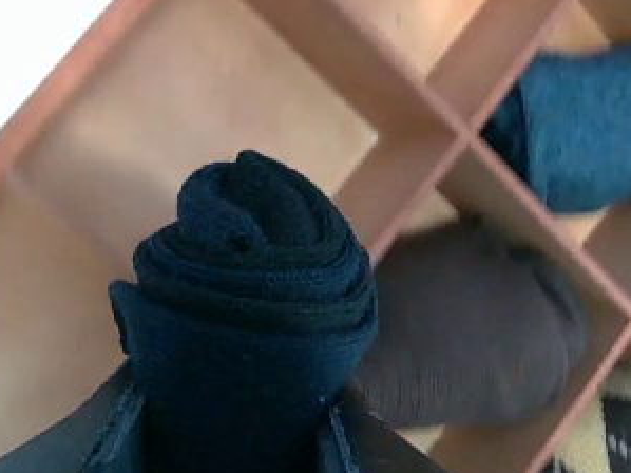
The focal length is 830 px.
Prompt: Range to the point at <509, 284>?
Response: 23.9 centimeters

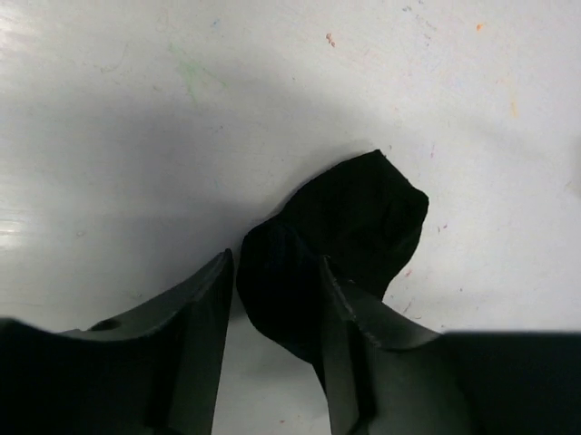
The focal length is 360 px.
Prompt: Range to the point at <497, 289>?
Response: 30.8 centimeters

